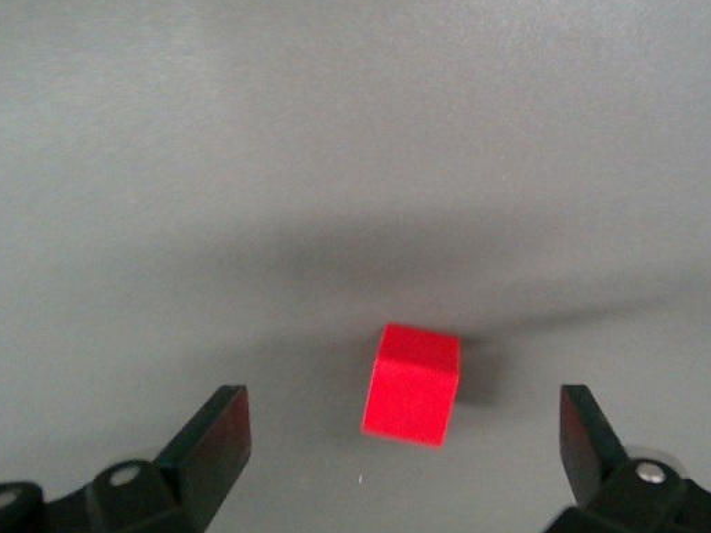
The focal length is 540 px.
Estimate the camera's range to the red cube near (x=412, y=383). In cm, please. 21.5 cm
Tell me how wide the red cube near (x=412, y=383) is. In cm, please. 3.5 cm
